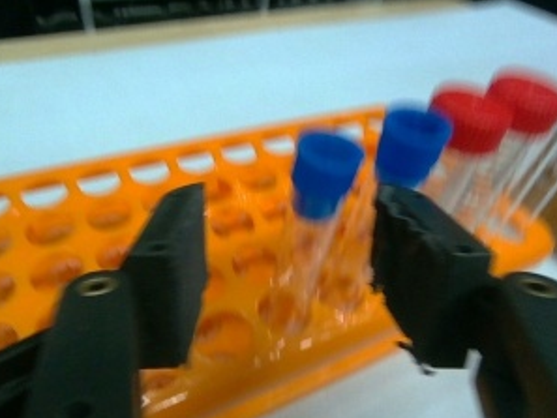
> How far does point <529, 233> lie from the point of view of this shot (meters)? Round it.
Roughly 0.19 meters.
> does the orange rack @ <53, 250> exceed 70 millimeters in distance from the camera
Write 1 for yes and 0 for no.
1
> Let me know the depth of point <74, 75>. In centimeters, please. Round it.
About 33 centimeters from the camera.
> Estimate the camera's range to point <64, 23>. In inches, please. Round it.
73 inches from the camera.
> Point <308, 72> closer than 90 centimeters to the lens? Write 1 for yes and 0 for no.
1
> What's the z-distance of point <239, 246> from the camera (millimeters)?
Approximately 160 millimeters.
